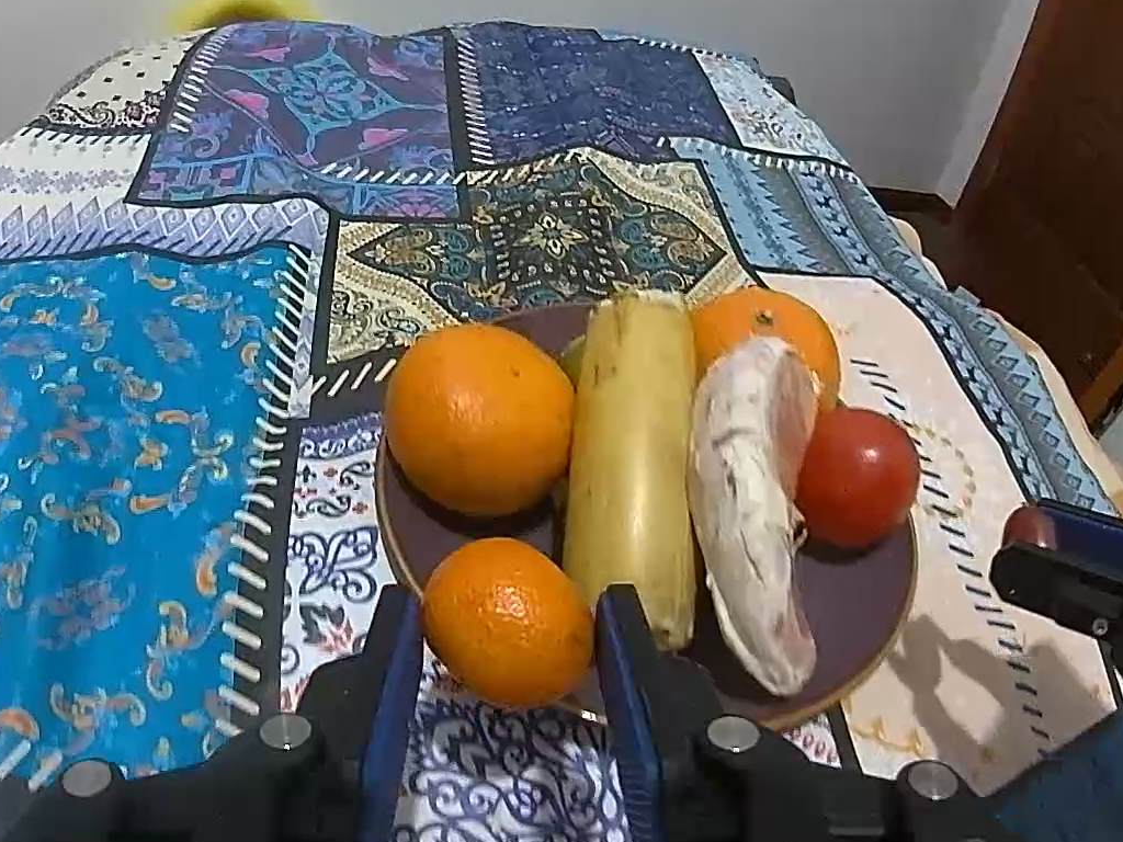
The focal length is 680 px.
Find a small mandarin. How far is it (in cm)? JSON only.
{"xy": [509, 622], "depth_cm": 12.5}
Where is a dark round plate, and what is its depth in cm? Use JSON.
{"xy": [863, 594], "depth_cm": 20.2}
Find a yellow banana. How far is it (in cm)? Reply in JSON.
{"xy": [633, 452], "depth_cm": 18.0}
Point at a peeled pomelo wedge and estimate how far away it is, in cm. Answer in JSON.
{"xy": [753, 496], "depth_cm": 15.9}
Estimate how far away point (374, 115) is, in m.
0.42
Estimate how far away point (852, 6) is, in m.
1.25
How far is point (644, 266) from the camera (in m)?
0.34
